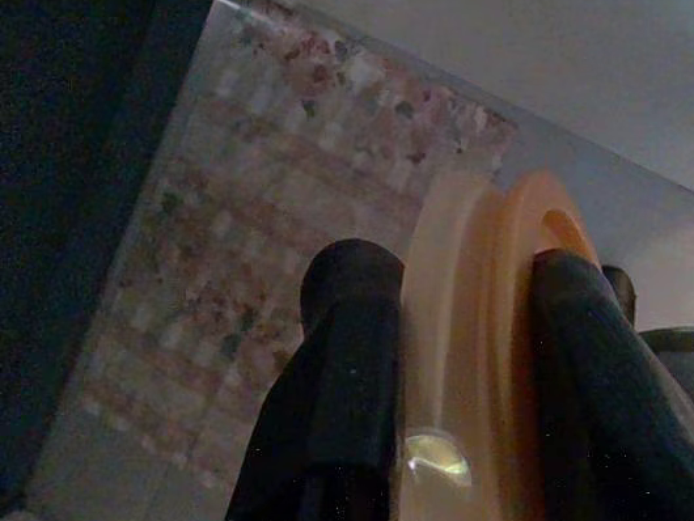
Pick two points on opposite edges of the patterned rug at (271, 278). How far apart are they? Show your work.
Actual size ≈ 63.9 cm
Opposite edges: (180, 463), (382, 58)
Apparent size = √((382 − 180)² + (463 − 58)²) = 453 px
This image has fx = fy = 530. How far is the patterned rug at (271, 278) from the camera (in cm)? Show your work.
Depth = focal length × actual size / apparent size = 530 × 63.9 / 453 = 74.8 cm
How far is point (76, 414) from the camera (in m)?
0.78
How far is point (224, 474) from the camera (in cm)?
75.8
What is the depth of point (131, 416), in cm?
76.9
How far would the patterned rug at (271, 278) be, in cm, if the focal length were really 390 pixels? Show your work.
Depth = focal length × actual size / apparent size = 390 × 63.9 / 453 = 55.0 cm
